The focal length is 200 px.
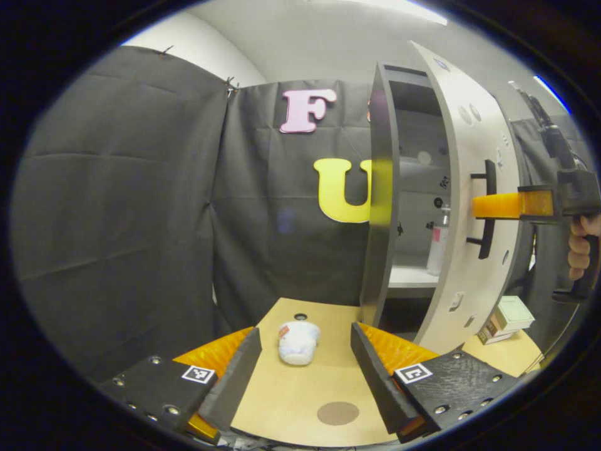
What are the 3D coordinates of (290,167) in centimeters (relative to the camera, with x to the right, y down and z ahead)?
(-4.4, -27.3, 79.8)

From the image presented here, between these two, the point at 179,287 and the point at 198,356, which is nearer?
the point at 198,356

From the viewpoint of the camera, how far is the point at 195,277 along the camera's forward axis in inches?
31.47

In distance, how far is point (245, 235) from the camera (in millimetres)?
876

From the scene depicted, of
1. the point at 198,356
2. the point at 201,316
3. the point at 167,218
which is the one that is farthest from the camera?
the point at 201,316

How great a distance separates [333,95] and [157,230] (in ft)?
3.175

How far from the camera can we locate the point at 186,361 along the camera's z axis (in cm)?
7.4

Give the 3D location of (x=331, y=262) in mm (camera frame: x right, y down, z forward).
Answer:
(125, 168, 788)

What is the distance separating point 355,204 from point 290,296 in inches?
21.20

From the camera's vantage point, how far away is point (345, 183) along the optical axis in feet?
2.470

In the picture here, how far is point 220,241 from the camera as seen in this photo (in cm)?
91.5

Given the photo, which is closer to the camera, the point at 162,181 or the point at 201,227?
the point at 162,181

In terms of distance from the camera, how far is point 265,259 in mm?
863

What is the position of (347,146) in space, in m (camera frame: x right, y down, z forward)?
(0.188, -0.361, 0.733)

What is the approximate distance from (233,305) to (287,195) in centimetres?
71.1

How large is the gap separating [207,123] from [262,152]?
33.1 cm

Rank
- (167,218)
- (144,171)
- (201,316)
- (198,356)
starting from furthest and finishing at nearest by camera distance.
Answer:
(201,316)
(167,218)
(144,171)
(198,356)

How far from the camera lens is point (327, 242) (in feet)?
2.578

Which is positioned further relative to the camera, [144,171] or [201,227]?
[201,227]

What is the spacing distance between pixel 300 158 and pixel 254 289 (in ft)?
2.322

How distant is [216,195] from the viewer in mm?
897

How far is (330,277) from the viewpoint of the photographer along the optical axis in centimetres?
79.6

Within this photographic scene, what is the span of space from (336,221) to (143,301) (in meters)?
0.856
